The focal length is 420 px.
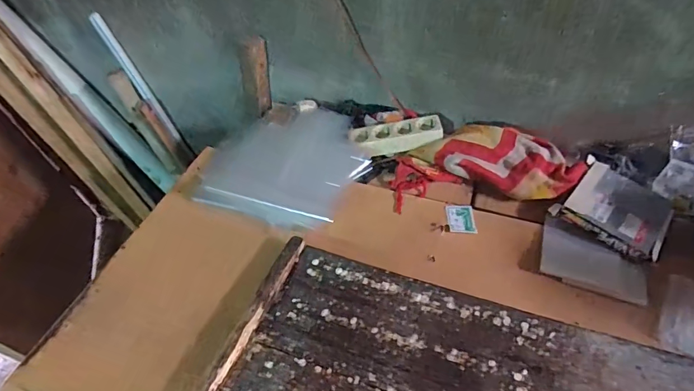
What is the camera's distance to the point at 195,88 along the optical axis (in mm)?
1181

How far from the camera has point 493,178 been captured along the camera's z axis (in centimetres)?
74.9

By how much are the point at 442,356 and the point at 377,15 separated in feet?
1.903

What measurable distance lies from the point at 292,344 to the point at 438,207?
35.3cm

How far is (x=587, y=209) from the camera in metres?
0.697

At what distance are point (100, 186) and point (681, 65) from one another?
1.550 m

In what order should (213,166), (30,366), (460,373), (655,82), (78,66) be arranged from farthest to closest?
(78,66) > (213,166) > (655,82) > (30,366) > (460,373)

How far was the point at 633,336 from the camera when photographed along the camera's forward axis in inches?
22.61

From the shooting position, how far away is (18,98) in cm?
127.7

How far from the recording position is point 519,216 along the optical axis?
73.6cm

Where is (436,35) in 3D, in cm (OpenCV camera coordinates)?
(15.9, -28.4, 74.3)

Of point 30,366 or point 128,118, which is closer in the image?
point 30,366

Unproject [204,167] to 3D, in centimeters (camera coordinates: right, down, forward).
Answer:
(-28.6, -5.7, 84.1)

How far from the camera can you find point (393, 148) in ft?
2.743

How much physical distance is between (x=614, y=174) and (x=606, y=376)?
1.214ft

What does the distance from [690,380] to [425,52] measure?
2.031ft

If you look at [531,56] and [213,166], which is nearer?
[531,56]

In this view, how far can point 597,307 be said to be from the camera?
610 mm

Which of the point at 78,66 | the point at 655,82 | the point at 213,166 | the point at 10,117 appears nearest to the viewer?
the point at 655,82

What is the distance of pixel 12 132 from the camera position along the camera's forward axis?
1.574 metres

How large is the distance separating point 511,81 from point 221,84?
2.505 feet

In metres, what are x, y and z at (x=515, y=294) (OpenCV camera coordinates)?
(0.251, 0.148, 0.624)
